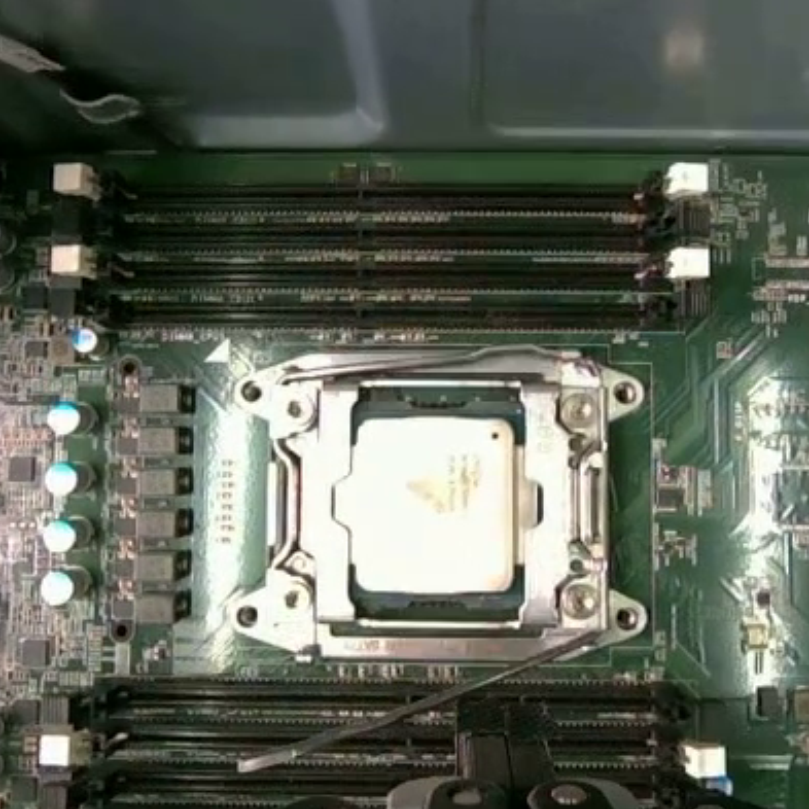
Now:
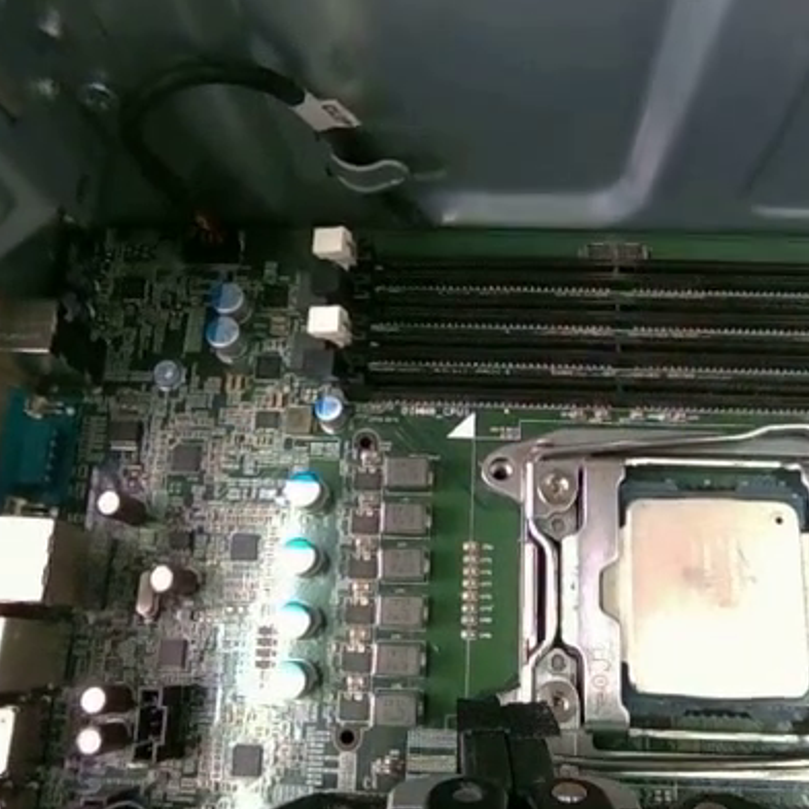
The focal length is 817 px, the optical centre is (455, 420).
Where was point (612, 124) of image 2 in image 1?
[321, 59]
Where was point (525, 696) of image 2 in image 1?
[268, 595]
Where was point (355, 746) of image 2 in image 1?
[128, 638]
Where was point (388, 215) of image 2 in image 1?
[142, 140]
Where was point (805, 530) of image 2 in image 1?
[520, 443]
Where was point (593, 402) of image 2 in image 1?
[340, 325]
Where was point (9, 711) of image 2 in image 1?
out of view
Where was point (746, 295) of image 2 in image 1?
[487, 216]
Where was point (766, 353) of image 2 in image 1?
[502, 274]
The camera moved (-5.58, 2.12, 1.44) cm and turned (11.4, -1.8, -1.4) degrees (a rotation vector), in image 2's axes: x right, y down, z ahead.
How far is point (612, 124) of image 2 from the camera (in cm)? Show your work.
Match in image 1: (321, 59)
Lens distortion: small
Without the rotation = (321, 59) rotated by (-11.4, 1.8, 1.4) degrees = (361, 238)
Parallax in x = 361 - 612 = -251 px
Pixels from centre = 361 - 455 = -94 px
Depth = (focal length * move right - pixels from centre * move ahead) / parallax = (817 * (-5.58) - (-94) * 1.44) / (-251) = (-4558.86 - (-135.36)) / (-251) = -4423.5 / (-251) = 17.6 cm
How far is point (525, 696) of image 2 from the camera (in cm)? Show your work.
Match in image 1: (268, 595)
Lens distortion: small
Without the rotation = (268, 595) rotated by (-11.4, 1.8, 1.4) degrees = (277, 768)
Parallax in x = 277 - 525 = -248 px
Pixels from centre = 277 - 455 = -178 px
Depth = (focal length * move right - pixels from centre * move ahead) / parallax = (817 * (-5.58) - (-178) * 1.44) / (-248) = (-4558.86 - (-256.32)) / (-248) = -4302.54 / (-248) = 17.3 cm
